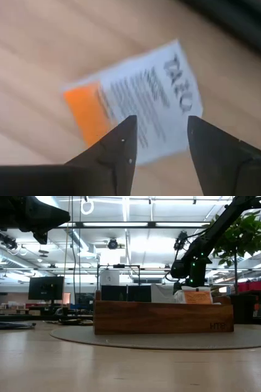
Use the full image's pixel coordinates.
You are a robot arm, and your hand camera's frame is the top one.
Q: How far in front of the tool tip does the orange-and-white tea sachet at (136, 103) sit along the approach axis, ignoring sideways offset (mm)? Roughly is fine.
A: 21 mm
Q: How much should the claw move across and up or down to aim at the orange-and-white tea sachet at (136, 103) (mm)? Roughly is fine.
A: left by 17 mm / up by 2 mm
